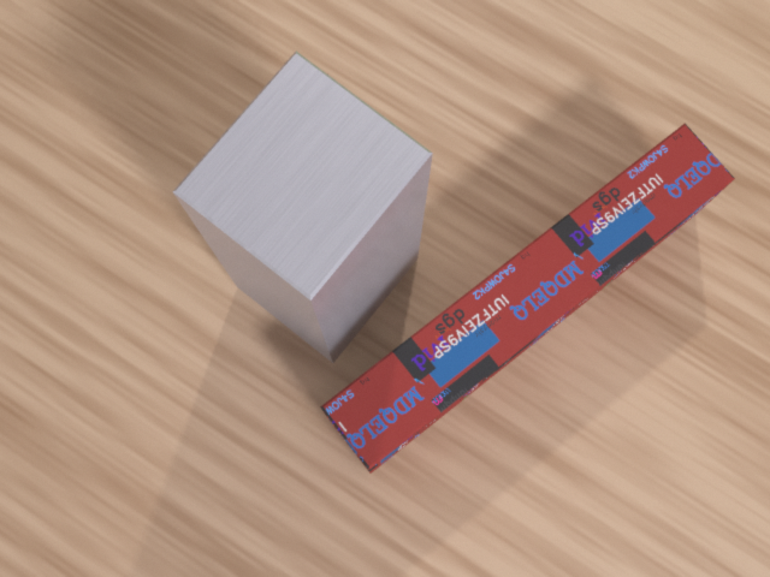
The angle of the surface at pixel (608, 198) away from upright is 90°.
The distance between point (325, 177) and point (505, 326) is 9 centimeters.
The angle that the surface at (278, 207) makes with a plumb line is 90°.
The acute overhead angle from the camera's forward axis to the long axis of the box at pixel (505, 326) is 51°.
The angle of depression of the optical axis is 78°.
